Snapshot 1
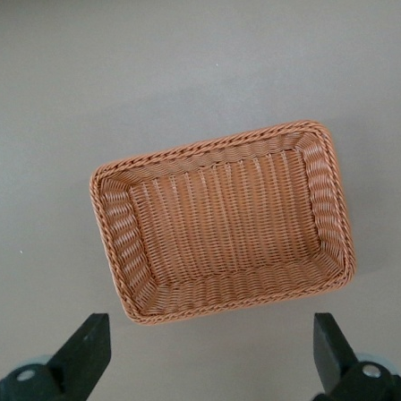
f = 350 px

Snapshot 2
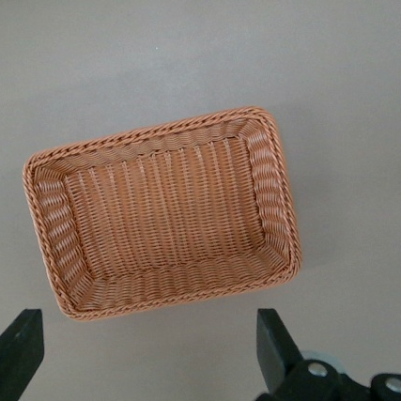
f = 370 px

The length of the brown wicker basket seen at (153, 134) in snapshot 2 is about 341 mm.
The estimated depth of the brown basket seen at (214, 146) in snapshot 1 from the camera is 472 mm.
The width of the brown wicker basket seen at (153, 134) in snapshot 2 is 240 mm.
